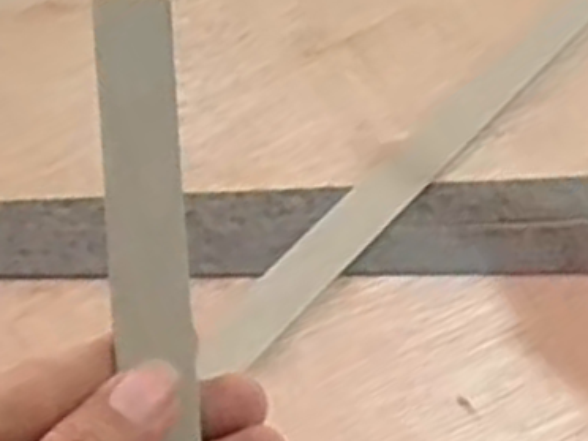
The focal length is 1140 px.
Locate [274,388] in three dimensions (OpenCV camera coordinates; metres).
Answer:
(-0.007, 0.056, 0.381)

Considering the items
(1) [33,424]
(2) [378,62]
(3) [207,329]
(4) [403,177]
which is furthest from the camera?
(2) [378,62]

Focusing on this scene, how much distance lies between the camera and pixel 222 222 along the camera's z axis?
0.420 meters

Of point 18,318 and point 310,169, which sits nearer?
point 18,318

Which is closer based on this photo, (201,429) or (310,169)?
(201,429)

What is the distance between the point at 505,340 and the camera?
0.399 meters

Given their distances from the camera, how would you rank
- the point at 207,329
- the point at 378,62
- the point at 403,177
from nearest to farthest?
the point at 207,329
the point at 403,177
the point at 378,62

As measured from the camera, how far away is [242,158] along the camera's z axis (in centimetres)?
44.2

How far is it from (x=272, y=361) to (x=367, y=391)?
3.4cm

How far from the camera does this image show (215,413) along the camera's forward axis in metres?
0.285

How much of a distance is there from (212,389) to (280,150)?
0.176 meters

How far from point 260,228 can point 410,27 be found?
13.3 cm

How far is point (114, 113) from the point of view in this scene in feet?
0.970

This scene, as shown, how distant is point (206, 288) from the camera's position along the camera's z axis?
40.4cm

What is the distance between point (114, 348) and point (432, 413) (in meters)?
0.138

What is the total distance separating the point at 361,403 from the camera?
0.379 m

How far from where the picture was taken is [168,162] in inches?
11.62

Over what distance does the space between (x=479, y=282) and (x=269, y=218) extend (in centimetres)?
8.0

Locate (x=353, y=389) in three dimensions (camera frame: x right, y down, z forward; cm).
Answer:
(2.0, 5.7, 38.1)

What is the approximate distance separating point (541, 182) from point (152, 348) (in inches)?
8.33

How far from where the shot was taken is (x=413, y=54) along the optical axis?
48.9 cm

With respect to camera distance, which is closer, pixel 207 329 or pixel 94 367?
pixel 94 367

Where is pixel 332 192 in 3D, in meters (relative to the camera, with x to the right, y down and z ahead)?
(0.015, -0.011, 0.432)
